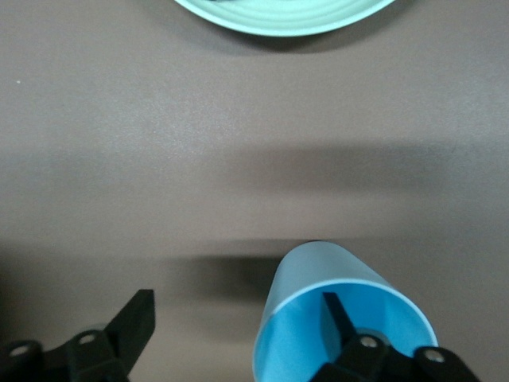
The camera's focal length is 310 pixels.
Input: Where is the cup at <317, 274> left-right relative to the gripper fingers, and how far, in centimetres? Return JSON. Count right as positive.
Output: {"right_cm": 3.7}
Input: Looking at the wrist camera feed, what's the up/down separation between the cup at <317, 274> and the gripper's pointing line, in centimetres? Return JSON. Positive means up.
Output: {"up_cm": 2.9}
